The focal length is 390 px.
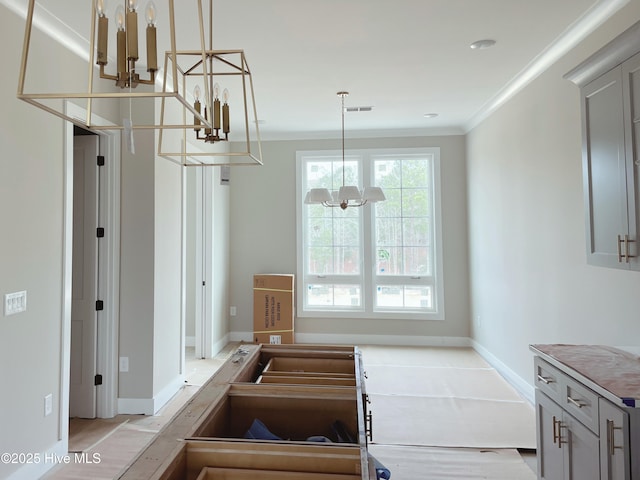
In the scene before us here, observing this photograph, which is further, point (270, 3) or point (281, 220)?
point (281, 220)

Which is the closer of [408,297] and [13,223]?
[13,223]

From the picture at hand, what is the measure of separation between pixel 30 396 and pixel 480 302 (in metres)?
4.50

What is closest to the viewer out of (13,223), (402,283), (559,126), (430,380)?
(13,223)

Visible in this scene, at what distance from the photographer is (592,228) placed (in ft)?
6.81

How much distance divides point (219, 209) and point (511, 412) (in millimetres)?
3944

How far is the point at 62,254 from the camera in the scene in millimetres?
2646

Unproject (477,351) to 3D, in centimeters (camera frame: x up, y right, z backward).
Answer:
(-142, 200, -499)

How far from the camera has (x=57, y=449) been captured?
2580 millimetres

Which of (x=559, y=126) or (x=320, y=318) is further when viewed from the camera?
(x=320, y=318)

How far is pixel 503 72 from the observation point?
3469 millimetres

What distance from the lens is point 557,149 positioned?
9.77 ft

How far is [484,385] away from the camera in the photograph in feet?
12.8

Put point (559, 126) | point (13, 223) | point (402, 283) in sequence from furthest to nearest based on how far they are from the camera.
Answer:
1. point (402, 283)
2. point (559, 126)
3. point (13, 223)

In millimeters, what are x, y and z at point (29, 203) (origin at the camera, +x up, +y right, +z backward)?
(218, -1737, -2348)

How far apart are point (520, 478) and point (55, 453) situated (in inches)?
117

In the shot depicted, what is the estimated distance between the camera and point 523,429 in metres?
3.02

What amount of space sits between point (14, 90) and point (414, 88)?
315 cm

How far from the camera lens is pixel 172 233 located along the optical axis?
3670 mm

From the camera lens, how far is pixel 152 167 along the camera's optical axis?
10.8ft

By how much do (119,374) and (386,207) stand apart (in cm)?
375

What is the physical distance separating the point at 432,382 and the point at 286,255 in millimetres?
2544

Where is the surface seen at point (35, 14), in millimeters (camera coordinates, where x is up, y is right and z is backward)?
(1369, -1728, -2385)
